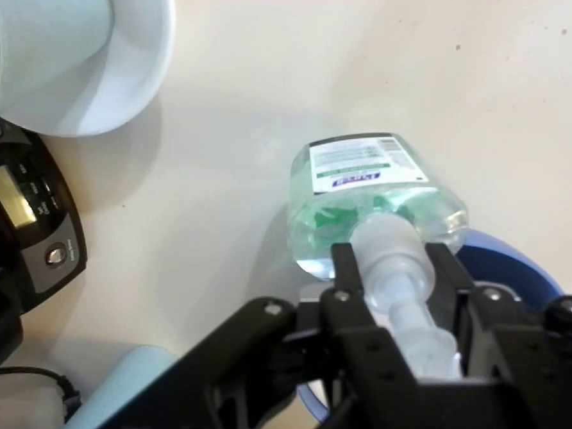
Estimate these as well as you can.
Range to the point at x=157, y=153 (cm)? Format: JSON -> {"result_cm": 31.0}
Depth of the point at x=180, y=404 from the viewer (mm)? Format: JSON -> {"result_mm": 88}
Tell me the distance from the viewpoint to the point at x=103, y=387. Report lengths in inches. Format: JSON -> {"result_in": 13.3}
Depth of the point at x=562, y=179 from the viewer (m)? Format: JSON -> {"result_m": 0.293}
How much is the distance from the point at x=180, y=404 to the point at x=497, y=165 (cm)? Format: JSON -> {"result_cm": 26.4}
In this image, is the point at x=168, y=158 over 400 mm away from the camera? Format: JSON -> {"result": false}
